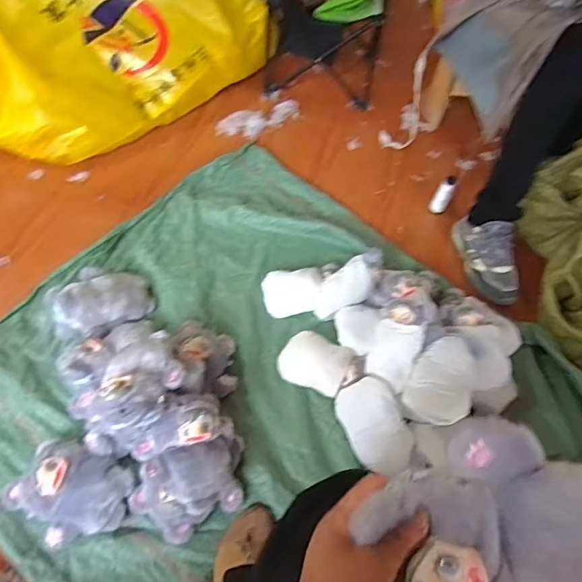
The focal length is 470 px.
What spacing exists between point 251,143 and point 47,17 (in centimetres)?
60.7

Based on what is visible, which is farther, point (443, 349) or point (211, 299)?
point (211, 299)

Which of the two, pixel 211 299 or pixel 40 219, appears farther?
pixel 40 219

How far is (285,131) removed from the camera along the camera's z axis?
1338 mm

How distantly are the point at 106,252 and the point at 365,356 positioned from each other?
635 millimetres

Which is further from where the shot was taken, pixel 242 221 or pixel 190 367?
pixel 242 221

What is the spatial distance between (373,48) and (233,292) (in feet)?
3.21

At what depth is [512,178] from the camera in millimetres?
1047

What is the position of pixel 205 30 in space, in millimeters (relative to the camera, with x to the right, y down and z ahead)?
(-240, -734, 1320)

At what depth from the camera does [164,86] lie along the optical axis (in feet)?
4.27

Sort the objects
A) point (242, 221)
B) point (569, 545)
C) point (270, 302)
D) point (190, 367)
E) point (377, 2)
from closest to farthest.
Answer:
point (569, 545) < point (190, 367) < point (270, 302) < point (242, 221) < point (377, 2)

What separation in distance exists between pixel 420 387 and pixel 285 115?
0.93 meters

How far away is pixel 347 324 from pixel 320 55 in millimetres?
871

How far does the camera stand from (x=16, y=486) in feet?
2.55

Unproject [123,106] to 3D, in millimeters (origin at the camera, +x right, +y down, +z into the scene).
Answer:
(-451, -496, 1261)

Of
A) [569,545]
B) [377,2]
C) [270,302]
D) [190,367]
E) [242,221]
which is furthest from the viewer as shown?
[377,2]

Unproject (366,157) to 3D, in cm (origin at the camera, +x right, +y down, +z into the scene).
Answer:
(21.1, -37.3, 131.4)

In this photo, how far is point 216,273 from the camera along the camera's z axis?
109.1cm

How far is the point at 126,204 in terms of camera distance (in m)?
1.25

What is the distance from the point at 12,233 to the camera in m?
1.13

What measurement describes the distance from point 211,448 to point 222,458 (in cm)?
2.6

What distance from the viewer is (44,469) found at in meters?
0.78

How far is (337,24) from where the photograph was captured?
133.2cm
